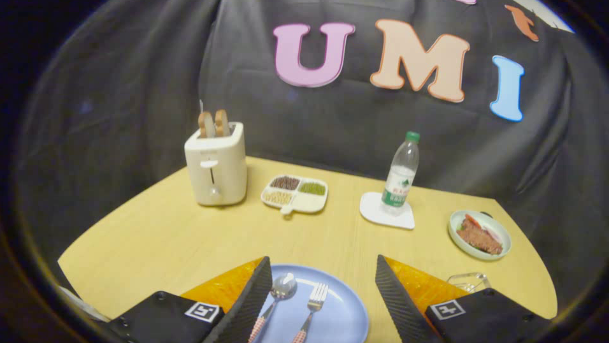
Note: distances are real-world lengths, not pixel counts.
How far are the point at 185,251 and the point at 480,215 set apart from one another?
2.388ft

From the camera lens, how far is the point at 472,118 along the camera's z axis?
519mm

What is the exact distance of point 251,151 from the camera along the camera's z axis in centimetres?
82.0

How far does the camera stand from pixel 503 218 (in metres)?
0.430

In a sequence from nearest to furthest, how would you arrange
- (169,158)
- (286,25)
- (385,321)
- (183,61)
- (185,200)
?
(385,321) < (185,200) < (286,25) < (183,61) < (169,158)

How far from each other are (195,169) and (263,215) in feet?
0.622

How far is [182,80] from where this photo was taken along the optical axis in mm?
677

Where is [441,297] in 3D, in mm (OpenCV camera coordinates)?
(66, 72, 68)

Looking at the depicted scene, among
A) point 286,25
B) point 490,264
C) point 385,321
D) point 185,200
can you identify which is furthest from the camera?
point 286,25

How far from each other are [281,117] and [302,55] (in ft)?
0.872

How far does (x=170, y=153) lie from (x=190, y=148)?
1.738 ft

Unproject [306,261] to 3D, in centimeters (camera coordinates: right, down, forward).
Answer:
(-0.1, 17.7, 33.1)

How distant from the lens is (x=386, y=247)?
36.6cm

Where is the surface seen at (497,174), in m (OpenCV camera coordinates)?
(0.742, 0.004, 0.549)

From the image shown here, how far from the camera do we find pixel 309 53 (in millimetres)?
599

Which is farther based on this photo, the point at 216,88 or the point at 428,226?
the point at 216,88

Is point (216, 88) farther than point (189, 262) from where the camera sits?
Yes

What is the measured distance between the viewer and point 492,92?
1.473 feet

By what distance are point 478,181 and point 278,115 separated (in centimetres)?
81.2

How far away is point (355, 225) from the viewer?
1.410ft

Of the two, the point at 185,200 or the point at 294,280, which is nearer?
the point at 294,280

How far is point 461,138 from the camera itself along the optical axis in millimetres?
561

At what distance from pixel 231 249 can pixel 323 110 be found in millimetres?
553
